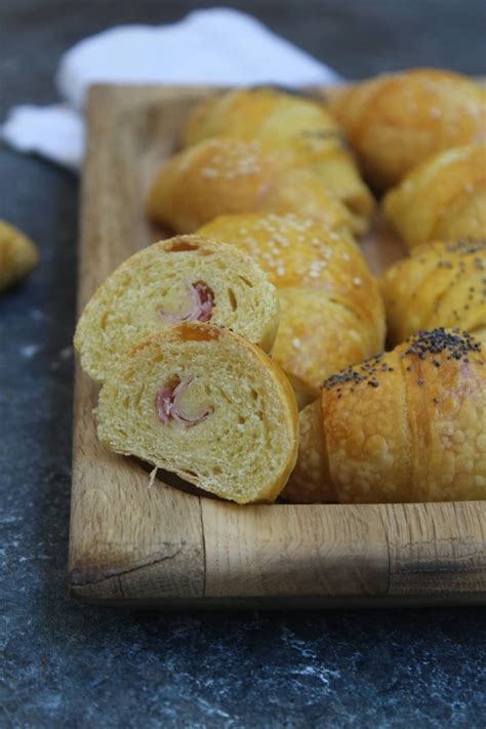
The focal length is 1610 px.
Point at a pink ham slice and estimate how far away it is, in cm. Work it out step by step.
Location: (173, 406)
Opposite edges: (158, 392), (201, 421)
Size in the image = sqrt((201 - 158)^2 + (421 - 392)^2) = 52 px
Real size ≈ 1.6 cm
Distance from the camera = focal length * real size / size in the image = 1610 * 1.6 / 52 = 49.5 cm
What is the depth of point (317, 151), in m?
0.734
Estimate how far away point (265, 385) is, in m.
0.479
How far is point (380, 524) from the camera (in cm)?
47.1
